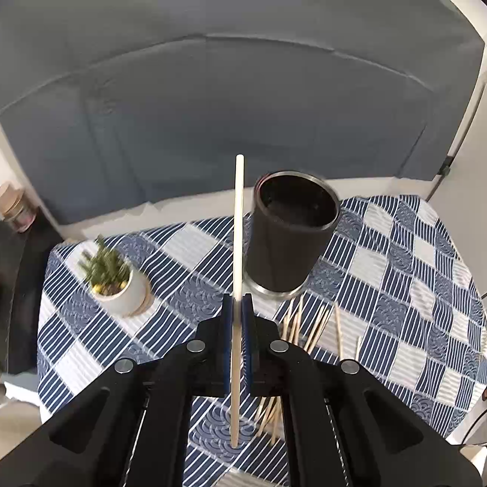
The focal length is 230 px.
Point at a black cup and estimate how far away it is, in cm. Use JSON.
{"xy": [296, 212], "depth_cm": 30.6}
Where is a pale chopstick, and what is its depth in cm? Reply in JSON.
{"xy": [238, 200], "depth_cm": 14.0}
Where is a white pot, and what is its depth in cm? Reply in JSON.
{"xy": [130, 298], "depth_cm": 28.6}
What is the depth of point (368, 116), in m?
0.37
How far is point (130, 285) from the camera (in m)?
0.28
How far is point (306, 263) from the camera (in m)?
0.28
